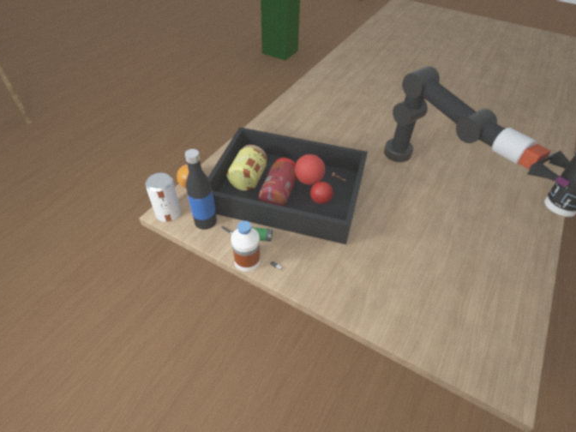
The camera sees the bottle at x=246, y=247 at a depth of eighty-eight centimetres.
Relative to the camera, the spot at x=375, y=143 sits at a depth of one hundred twenty-nine centimetres.
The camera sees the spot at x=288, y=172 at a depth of one hundred seven centimetres.
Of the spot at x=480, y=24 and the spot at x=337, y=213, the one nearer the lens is the spot at x=337, y=213.
